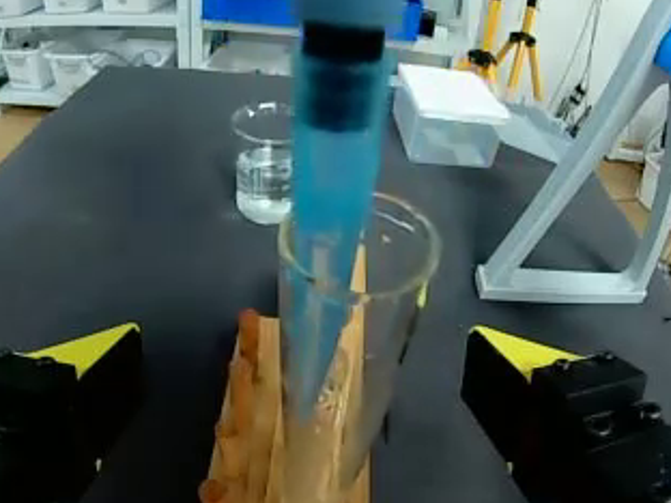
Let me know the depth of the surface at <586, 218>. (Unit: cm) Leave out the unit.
43

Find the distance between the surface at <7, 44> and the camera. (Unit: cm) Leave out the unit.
183

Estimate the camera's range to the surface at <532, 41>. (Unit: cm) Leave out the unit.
166

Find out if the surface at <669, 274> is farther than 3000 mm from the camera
no

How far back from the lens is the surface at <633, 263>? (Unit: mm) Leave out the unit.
334

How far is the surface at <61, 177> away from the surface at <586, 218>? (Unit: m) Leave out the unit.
0.54

